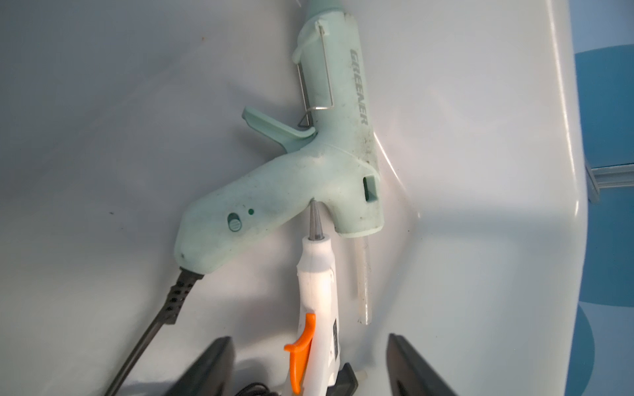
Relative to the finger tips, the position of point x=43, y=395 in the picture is lower.
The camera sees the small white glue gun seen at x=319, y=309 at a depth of 13.1 cm.
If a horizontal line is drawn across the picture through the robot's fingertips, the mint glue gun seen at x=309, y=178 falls above it.
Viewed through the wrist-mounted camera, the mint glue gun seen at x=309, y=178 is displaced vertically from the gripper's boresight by 4.6 cm up.
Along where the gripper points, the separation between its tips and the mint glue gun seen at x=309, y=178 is 6.3 cm.
